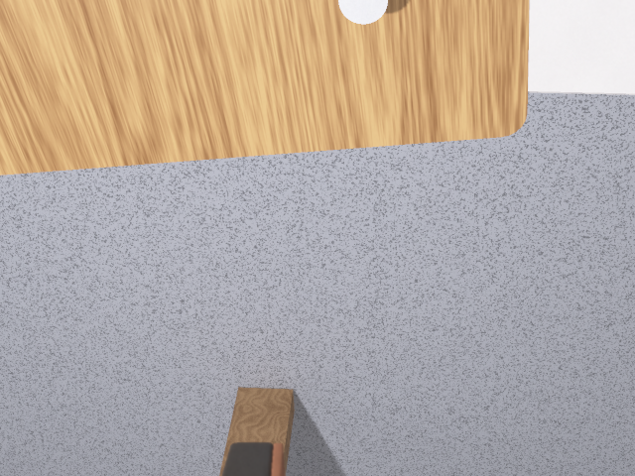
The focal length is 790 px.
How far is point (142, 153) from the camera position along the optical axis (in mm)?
530

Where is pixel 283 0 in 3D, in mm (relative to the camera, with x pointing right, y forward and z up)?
(-20, 457, 138)

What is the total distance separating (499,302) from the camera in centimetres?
177.7

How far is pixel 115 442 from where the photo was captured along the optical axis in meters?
2.204

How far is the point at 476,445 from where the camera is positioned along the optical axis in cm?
209.3

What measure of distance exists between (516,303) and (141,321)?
886mm

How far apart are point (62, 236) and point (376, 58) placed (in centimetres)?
142.6

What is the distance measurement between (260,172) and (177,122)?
3.620ft

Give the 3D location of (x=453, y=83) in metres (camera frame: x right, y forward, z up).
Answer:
(0.084, 0.479, 0.095)

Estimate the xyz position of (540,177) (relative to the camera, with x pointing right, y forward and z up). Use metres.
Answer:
(0.448, 1.563, 0.123)

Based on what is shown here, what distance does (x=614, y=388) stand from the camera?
1916 millimetres

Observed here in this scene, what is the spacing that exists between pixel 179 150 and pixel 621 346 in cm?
156.7

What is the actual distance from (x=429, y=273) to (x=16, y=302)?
0.976 metres

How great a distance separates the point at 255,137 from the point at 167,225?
1239 mm

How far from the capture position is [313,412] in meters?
2.060

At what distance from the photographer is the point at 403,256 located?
1717mm

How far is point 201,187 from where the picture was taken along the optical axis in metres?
1.651

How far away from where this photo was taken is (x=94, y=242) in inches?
69.55
